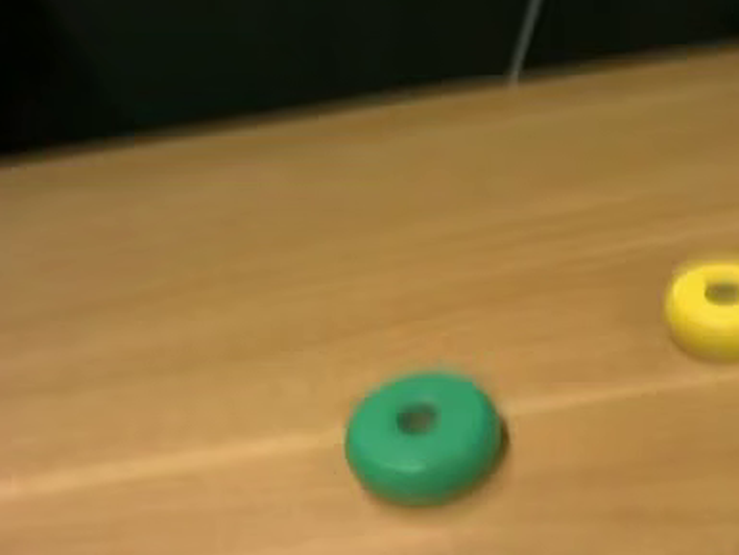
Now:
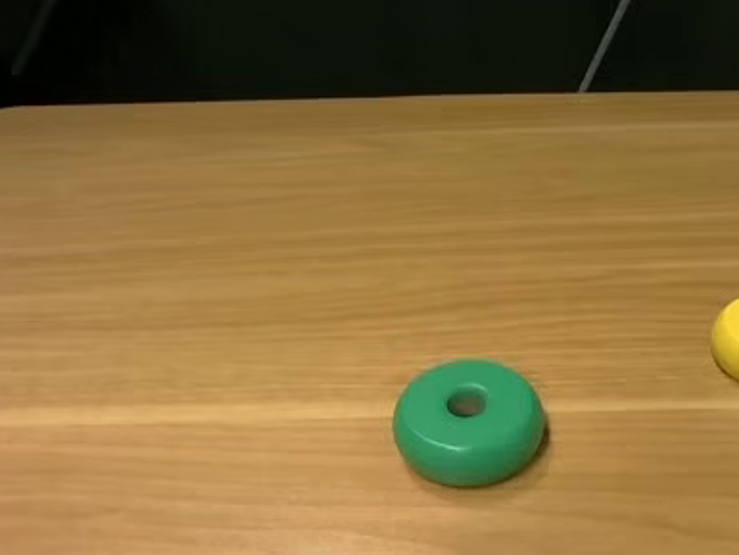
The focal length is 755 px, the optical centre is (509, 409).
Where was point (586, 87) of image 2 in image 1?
[517, 73]
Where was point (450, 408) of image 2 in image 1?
[402, 427]
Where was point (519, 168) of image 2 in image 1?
[455, 169]
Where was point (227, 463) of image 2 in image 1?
[181, 514]
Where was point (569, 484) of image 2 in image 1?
[532, 488]
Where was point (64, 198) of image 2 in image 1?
out of view
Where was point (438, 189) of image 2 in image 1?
[375, 202]
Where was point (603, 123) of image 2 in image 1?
[536, 113]
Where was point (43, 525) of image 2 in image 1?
out of view
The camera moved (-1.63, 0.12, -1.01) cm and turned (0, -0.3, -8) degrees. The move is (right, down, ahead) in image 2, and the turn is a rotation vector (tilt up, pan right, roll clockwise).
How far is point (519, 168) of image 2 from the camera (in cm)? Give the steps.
Same point in image 1: (455, 169)
Lens distortion: small
Corrected for the turn = (455, 169) rotated by (0, 0.3, 8) degrees = (493, 164)
Shift in x = 493 − 519 = -26 px
Pixels from centre = 493 − 509 = -16 px
Depth = (focal length × move right − pixels from centre × move ahead) ÷ shift = (755 × (-1.63) − (-16) × (-1.01)) ÷ (-26) = (-1230.65 − 16.16) ÷ (-26) = -1246.81 ÷ (-26) = 48.0 cm
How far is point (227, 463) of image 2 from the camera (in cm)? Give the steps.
Same point in image 1: (181, 514)
Lens distortion: small
Corrected for the turn = (181, 514) rotated by (0, 0.3, 8) degrees = (174, 467)
Shift in x = 174 − 227 = -53 px
Pixels from centre = 174 − 509 = -335 px
Depth = (focal length × move right − pixels from centre × move ahead) ÷ shift = (755 × (-1.63) − (-335) × (-1.01)) ÷ (-53) = (-1230.65 − 338.35) ÷ (-53) = -1569 ÷ (-53) = 29.6 cm
